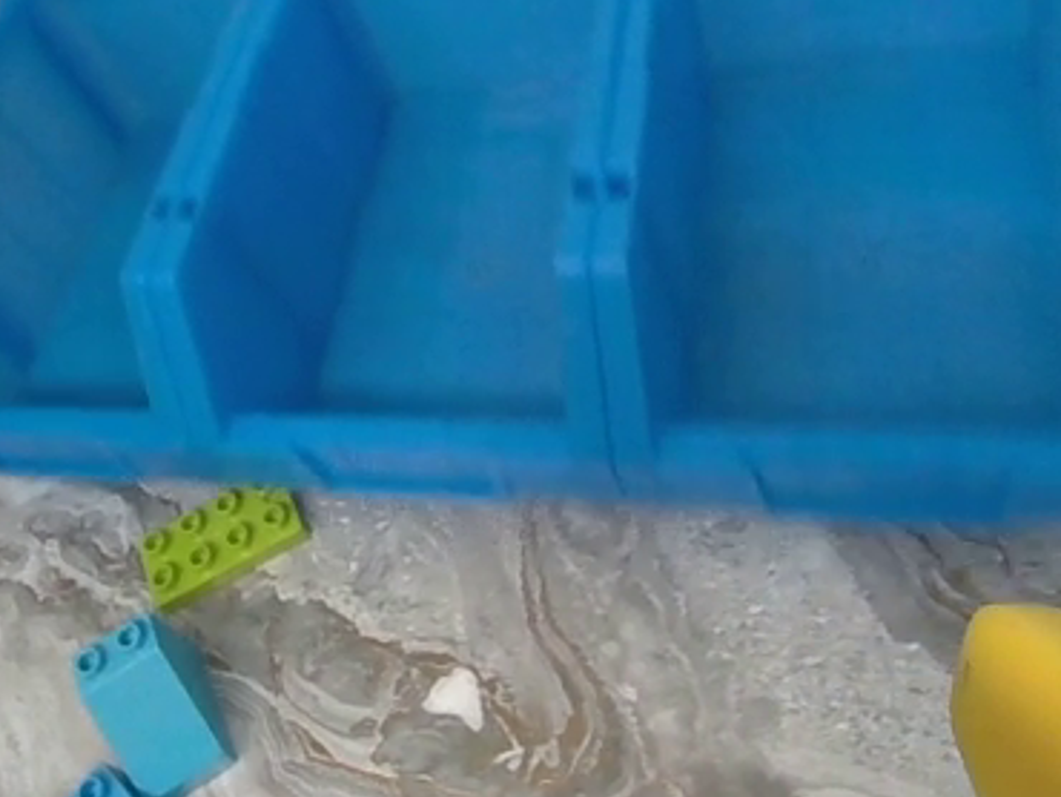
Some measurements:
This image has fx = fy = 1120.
Planning a pinch grasp: is the blue lego near x=144, y=678 narrower than the 2 cm finger gap? Answer: No.
How long is it, the green brick in cm? Answer: Around 6.4 cm.
Give an estimate of the distance between the green brick near x=239, y=531 and the blue lego near x=144, y=678. Measure in cm. Answer: Around 6.8 cm.
